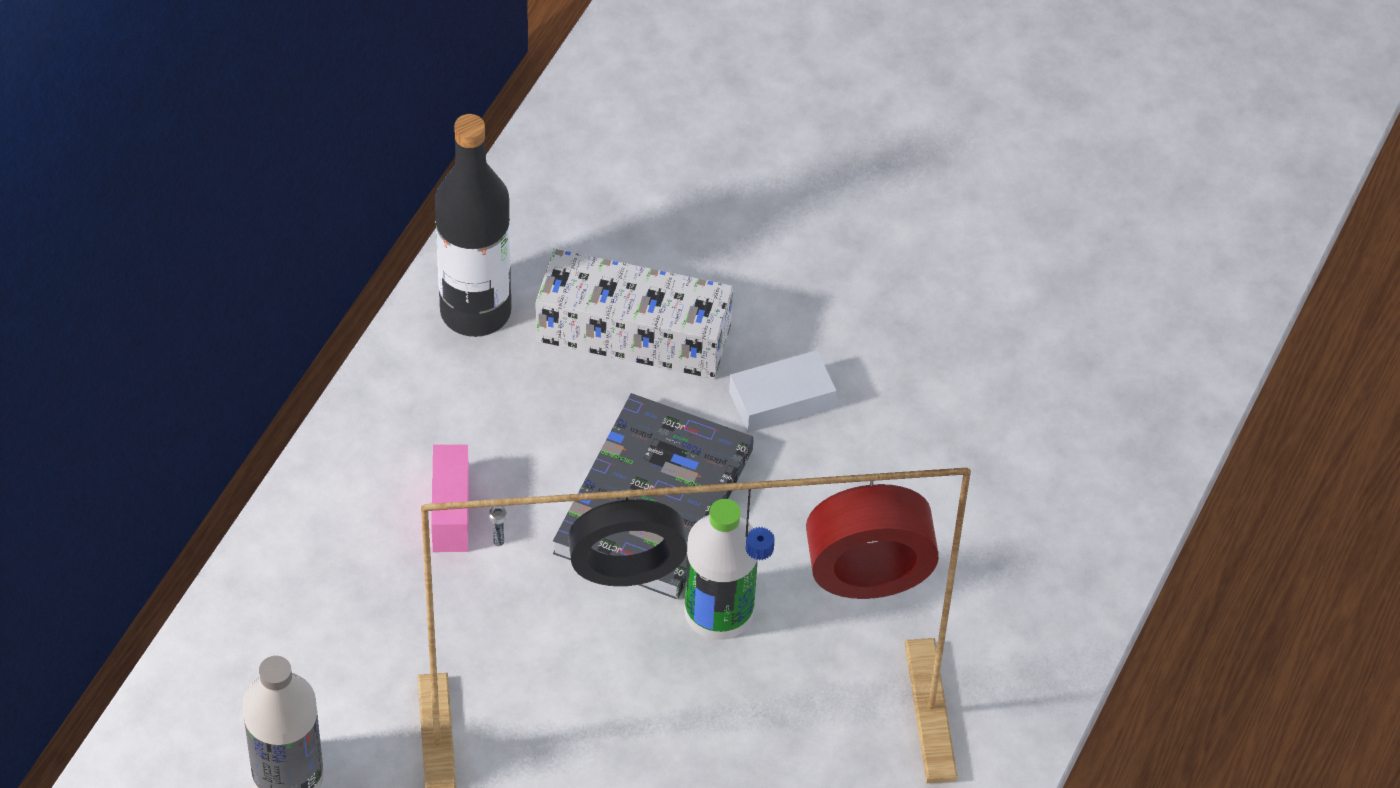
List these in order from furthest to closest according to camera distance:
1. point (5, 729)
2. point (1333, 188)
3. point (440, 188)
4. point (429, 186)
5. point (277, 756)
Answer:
point (429, 186), point (5, 729), point (1333, 188), point (440, 188), point (277, 756)

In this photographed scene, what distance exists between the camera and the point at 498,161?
4.065 meters

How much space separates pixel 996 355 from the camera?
12.895ft

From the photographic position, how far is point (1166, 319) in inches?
156.10

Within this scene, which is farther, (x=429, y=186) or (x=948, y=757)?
(x=429, y=186)

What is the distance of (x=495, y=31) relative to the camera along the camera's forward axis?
503.3 cm

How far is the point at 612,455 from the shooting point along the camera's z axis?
3.811 m

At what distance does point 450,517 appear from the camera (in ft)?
12.235

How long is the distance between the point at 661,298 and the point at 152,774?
0.730m

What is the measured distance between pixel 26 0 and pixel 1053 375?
1.128 m

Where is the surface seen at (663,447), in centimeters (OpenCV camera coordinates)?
(-3.7, 5.5, 381.9)

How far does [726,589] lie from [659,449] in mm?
233

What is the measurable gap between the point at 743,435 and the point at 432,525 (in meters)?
0.342

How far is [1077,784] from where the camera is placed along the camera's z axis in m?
4.528

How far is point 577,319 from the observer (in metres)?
3.874

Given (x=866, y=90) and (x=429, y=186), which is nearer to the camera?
(x=866, y=90)

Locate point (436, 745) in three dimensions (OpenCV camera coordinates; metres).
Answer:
(-0.256, 0.342, 3.619)
